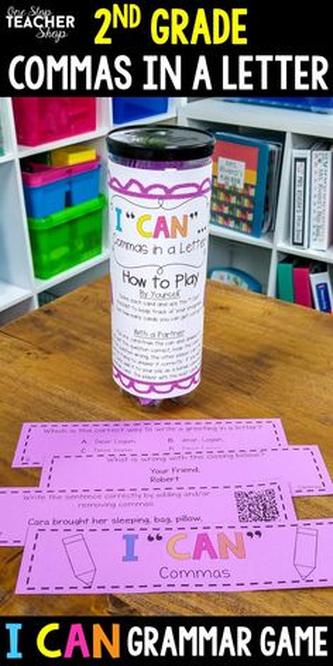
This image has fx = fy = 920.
* **the pink paper card located at (x=143, y=436) estimated length (centimetres):** 19.8
* **object length the canister lid (centimetres):** 7.4
* **the cylindrical canister width across (centimetres):** 6.7
* **est. length of the cylindrical canister (centimetres):** 19.9
